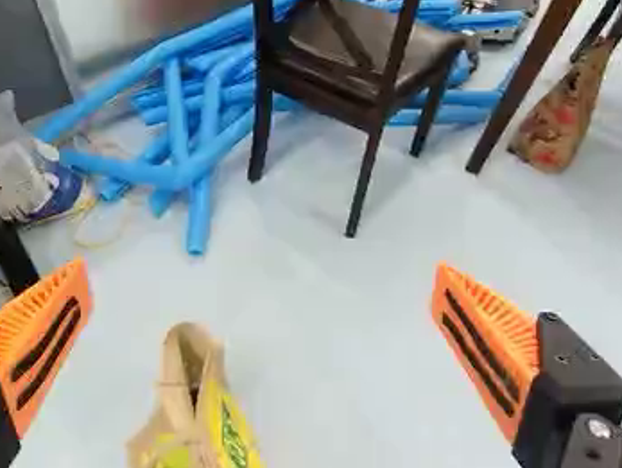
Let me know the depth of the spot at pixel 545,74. About 191.8 cm.
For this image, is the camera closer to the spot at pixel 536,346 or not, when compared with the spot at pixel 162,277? Yep.
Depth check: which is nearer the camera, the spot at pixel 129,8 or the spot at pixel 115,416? The spot at pixel 115,416.
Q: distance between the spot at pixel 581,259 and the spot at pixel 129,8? About 153.6 cm.
